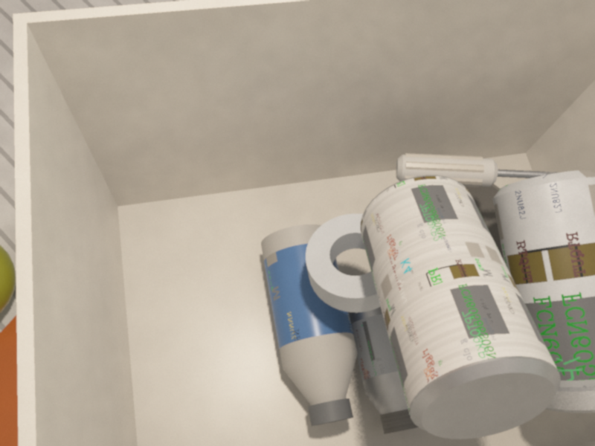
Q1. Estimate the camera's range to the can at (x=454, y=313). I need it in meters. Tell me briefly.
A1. Its depth is about 0.244 meters.

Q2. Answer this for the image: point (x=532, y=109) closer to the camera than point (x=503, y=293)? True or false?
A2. false

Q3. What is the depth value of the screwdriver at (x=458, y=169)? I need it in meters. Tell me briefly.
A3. Approximately 0.380 meters.

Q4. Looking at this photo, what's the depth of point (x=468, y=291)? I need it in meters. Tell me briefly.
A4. Looks like 0.250 meters.

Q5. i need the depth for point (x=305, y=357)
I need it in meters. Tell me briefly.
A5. I'd say 0.387 meters.

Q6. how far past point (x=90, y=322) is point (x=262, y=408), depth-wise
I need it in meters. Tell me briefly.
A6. Estimated 0.108 meters.

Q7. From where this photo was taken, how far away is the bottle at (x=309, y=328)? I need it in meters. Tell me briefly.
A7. It's 0.392 meters away.

